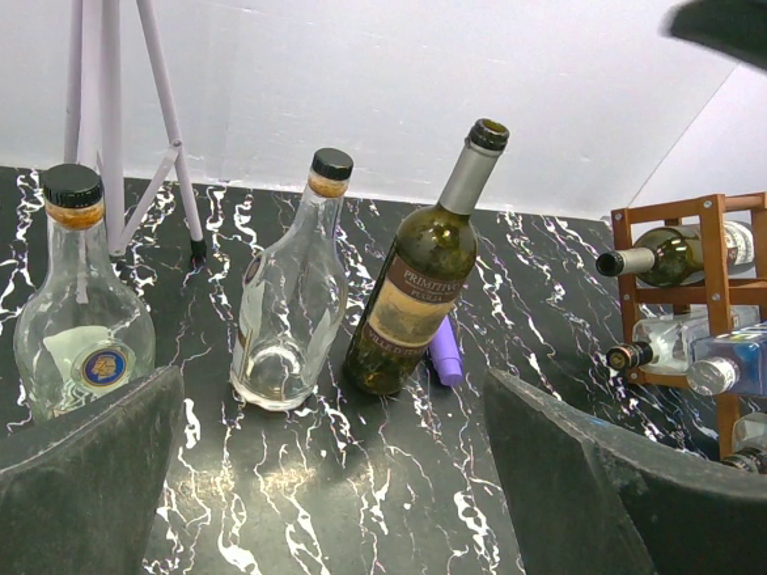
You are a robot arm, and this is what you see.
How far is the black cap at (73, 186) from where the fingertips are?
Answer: approximately 7.9 inches
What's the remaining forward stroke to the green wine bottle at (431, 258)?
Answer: approximately 9.0 inches
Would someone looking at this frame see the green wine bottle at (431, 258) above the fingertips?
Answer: yes
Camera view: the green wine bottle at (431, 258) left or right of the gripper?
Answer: right
